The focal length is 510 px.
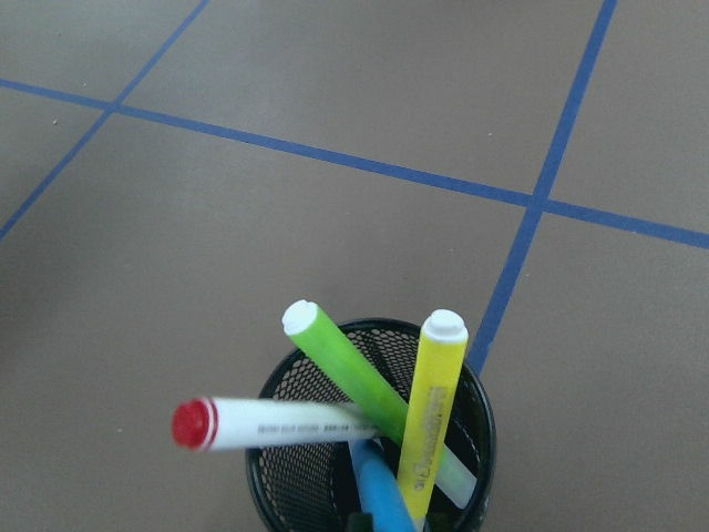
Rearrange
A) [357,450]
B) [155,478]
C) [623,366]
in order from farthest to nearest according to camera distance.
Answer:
1. [155,478]
2. [623,366]
3. [357,450]

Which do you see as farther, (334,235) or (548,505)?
(334,235)

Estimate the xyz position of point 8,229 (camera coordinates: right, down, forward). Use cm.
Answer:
(-29.6, -2.9, 43.5)

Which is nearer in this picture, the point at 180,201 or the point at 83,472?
the point at 83,472

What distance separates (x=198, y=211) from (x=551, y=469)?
0.294 m

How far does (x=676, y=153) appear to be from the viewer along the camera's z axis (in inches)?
12.63

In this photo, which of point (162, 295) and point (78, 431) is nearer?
point (78, 431)

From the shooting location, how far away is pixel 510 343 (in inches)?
11.19

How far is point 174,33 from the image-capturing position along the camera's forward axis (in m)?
0.531

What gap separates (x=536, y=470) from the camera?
0.819ft

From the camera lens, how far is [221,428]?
13.9cm

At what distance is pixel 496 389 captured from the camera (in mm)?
273

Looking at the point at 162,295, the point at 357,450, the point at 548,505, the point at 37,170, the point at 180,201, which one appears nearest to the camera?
the point at 357,450

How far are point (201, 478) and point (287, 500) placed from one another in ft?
0.307

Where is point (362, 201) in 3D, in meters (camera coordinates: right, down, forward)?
(0.006, -0.044, 0.359)

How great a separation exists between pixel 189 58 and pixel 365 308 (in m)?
0.340

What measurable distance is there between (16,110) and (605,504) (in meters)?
0.614

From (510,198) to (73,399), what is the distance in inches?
12.30

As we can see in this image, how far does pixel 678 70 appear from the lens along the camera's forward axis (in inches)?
13.94

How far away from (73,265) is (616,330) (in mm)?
378

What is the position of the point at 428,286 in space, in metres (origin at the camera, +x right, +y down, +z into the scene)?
(0.045, 0.014, 0.314)

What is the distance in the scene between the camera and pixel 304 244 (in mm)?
352

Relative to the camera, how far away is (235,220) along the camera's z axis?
378 millimetres
